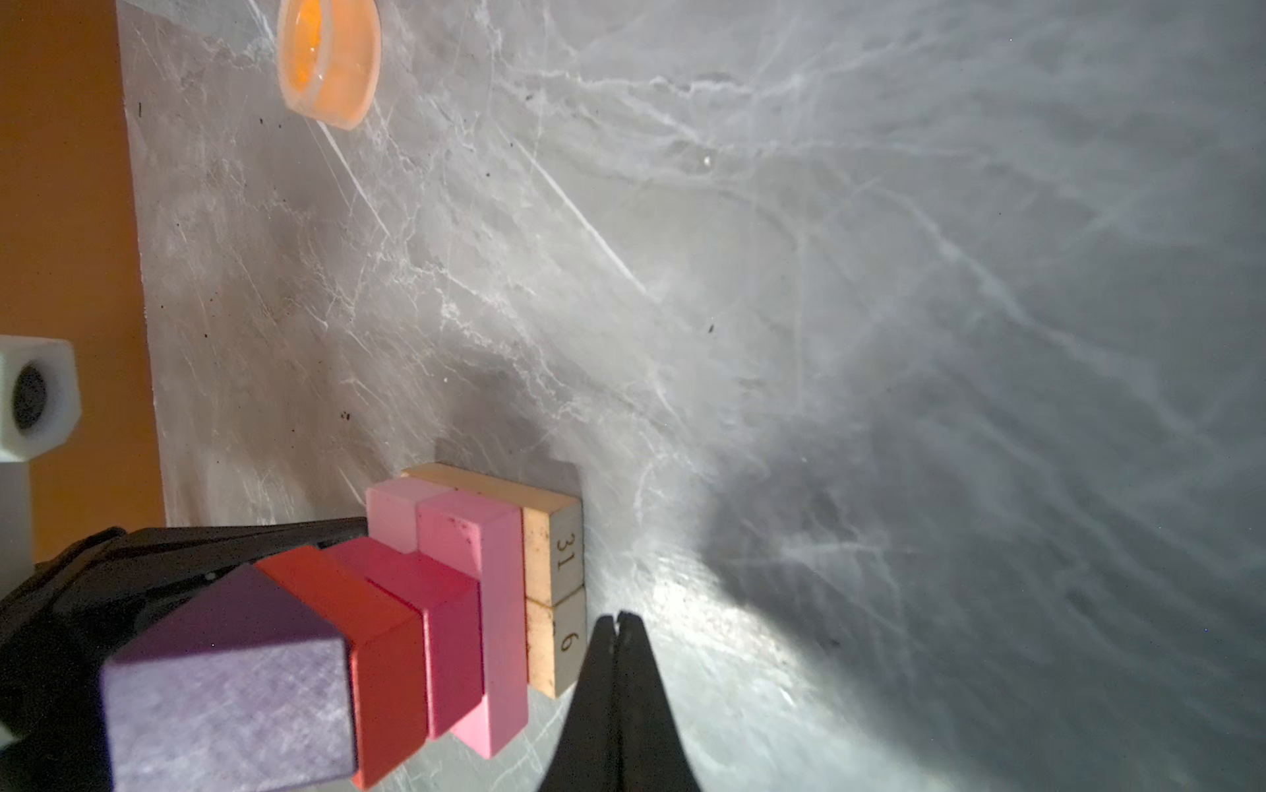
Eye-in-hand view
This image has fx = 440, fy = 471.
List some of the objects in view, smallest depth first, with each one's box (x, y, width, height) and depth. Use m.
- wooden number block: [255, 546, 173, 243]; 0.094 m
- pink block: [325, 537, 159, 202]; 0.106 m
- pink block: [417, 491, 111, 267]; 0.112 m
- wooden number block: [404, 463, 180, 142]; 0.120 m
- wooden number block: [526, 587, 62, 111]; 0.122 m
- orange plastic cap: [277, 0, 104, 129]; 0.164 m

